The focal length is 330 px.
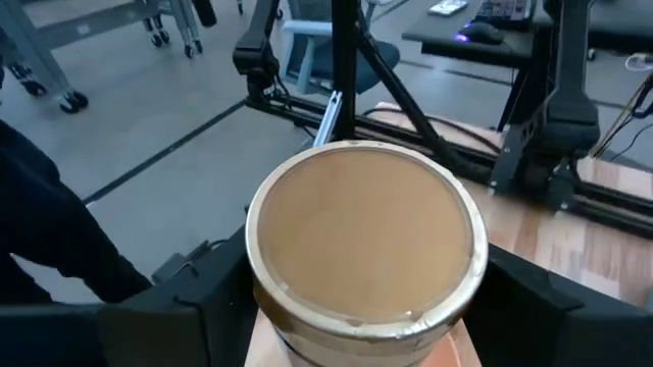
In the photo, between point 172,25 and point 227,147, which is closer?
point 227,147

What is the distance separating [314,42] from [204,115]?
123.3cm

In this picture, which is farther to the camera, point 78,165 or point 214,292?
point 78,165

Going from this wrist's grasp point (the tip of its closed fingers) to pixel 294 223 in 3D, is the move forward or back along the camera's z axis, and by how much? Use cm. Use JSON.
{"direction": "back", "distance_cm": 2.2}

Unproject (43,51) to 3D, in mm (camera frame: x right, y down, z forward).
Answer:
(-1922, -904, 2221)

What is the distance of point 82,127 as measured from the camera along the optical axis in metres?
2.348

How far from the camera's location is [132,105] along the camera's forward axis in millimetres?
2556

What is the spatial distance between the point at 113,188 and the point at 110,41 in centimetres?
265.2

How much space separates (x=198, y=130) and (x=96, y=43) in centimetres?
242.5

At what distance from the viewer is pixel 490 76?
2.622 meters

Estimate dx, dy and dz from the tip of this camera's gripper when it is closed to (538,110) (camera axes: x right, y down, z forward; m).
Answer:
(0.307, -0.131, 0.386)

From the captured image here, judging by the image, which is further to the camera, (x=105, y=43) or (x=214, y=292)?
(x=105, y=43)

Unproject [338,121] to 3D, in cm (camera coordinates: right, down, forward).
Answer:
(2.2, -13.0, 68.3)

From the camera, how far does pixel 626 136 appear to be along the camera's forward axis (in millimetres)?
1961

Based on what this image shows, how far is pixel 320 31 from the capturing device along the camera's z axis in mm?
1381

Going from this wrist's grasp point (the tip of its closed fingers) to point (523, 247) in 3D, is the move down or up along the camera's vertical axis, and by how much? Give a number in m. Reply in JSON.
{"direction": "down", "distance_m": 0.075}

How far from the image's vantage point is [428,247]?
0.081m

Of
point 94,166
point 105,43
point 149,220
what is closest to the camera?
point 149,220

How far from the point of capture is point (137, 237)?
1.616 metres

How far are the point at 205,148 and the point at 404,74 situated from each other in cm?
166.0

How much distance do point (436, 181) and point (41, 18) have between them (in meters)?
3.750

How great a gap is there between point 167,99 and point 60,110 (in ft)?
2.636

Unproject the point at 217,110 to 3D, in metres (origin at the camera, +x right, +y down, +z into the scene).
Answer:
(-0.817, -0.555, 2.466)

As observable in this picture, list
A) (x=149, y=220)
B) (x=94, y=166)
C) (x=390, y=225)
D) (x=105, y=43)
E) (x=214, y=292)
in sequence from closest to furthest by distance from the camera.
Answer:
(x=214, y=292), (x=390, y=225), (x=149, y=220), (x=94, y=166), (x=105, y=43)

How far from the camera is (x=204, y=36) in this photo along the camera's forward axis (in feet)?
11.916

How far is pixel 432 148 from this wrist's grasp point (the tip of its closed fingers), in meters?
0.536

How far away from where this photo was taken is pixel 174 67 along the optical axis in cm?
305.2
